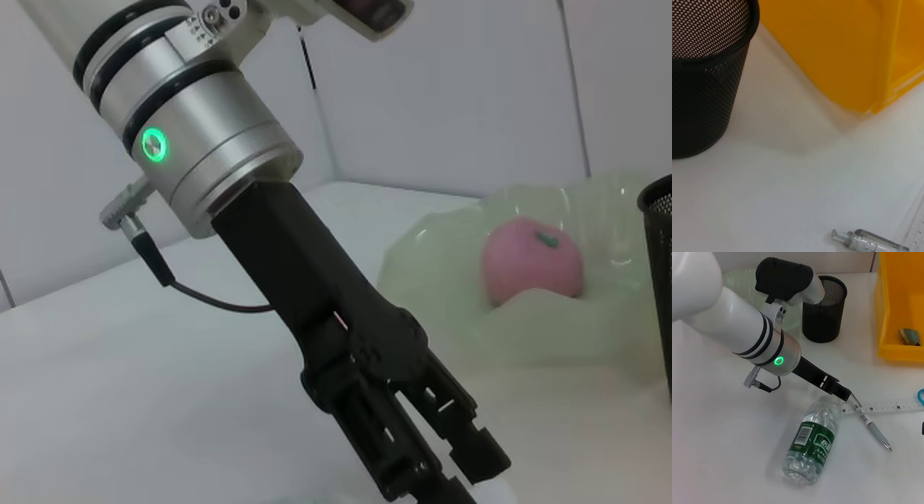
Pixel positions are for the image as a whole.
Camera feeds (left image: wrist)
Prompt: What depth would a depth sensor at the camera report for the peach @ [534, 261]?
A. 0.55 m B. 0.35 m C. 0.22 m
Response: A

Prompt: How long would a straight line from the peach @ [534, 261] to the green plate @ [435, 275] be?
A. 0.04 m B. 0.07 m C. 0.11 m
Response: B

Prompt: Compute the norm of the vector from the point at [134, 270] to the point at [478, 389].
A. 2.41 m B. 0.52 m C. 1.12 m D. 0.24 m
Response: B

